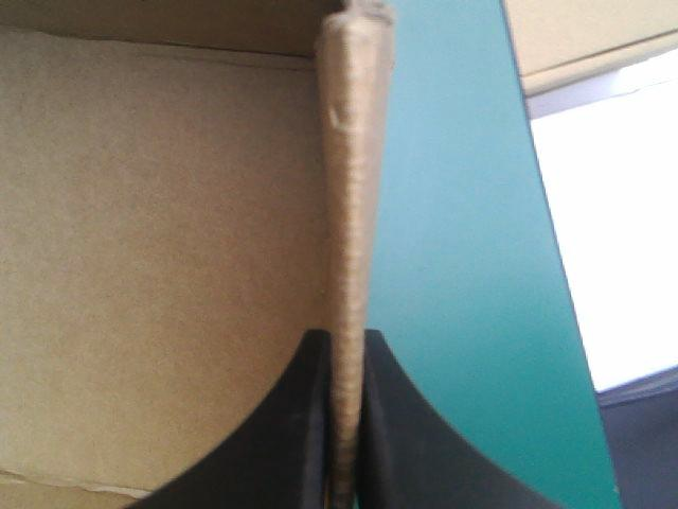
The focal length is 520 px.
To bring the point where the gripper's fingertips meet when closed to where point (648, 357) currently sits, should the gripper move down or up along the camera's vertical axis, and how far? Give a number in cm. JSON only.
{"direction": "down", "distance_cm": 4.6}

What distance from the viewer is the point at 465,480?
0.065 metres

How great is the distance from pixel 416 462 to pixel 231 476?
0.024 meters

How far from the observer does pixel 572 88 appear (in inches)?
11.81

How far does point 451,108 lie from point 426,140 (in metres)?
0.018

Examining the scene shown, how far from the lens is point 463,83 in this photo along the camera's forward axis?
0.743ft

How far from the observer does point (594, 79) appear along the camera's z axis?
11.85 inches

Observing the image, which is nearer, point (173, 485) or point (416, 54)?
point (173, 485)

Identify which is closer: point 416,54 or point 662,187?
point 416,54

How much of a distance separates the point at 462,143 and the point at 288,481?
0.613 ft

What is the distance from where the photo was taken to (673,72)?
12.10 inches

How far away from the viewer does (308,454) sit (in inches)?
2.83

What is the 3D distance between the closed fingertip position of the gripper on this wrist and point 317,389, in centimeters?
3.3

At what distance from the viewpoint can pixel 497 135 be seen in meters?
0.229

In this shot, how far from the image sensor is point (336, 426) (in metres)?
0.096

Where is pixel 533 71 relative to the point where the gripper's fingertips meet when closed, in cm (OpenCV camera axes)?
(10.8, -12.1, 17.3)

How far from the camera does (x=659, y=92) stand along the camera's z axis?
0.316 m

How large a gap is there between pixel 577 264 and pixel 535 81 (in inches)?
4.39

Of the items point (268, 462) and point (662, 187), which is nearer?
point (268, 462)

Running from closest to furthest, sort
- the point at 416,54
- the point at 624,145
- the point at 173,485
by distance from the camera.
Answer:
the point at 173,485
the point at 416,54
the point at 624,145

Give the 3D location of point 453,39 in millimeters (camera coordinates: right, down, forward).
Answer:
(50, -81, 226)

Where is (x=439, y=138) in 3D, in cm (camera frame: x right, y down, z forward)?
(4.4, -4.0, 22.6)

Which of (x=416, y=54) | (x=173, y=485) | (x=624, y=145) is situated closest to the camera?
(x=173, y=485)

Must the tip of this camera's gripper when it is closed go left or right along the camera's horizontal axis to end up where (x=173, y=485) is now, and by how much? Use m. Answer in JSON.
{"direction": "left", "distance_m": 0.021}

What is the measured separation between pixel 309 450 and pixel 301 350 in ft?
0.109

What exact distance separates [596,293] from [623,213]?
0.166 ft

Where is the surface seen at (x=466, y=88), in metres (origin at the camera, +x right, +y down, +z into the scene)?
(0.056, -0.061, 0.227)
